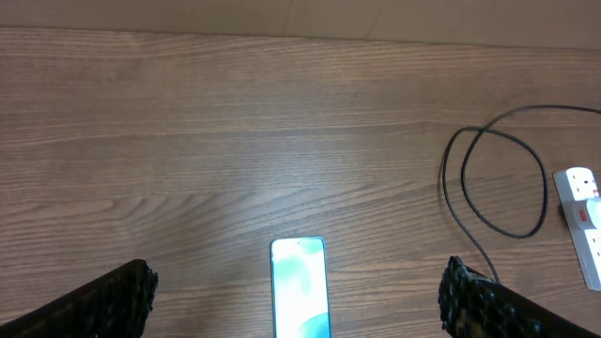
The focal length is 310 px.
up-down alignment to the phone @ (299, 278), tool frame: down 0.249 m
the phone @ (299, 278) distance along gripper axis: 0.243 m
